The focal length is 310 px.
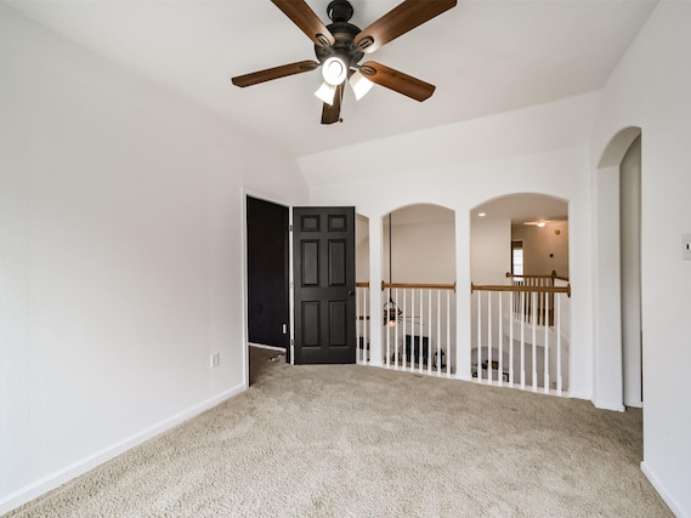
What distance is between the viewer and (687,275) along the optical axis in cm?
155

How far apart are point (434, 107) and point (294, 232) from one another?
214cm

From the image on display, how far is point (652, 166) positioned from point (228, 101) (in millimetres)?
2950

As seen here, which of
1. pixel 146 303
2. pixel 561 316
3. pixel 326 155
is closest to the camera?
pixel 146 303

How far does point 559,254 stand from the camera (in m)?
9.37

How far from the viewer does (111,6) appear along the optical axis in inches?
63.2

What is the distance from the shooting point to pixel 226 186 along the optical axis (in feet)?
9.78

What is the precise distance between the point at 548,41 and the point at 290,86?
174 centimetres

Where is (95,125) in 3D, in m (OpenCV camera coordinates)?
(-1.64, -0.87, 1.95)

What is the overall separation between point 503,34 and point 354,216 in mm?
2402

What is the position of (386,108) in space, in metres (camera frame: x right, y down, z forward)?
(0.36, -1.37, 2.83)

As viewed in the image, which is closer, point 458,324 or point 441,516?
point 441,516

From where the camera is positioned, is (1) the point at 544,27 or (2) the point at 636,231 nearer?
(1) the point at 544,27

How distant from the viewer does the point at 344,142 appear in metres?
3.59

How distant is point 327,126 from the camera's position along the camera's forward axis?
10.4 ft

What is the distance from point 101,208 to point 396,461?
8.39ft

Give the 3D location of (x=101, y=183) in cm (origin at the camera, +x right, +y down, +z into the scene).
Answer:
(-163, -50, 198)

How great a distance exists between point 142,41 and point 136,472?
269 centimetres

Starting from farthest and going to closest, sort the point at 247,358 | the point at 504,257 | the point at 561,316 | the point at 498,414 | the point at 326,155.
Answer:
the point at 504,257 → the point at 561,316 → the point at 326,155 → the point at 247,358 → the point at 498,414

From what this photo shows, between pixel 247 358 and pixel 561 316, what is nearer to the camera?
pixel 247 358

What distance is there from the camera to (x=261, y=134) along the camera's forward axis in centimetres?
325

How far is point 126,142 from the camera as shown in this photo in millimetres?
2126

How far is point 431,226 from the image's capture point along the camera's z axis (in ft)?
27.0
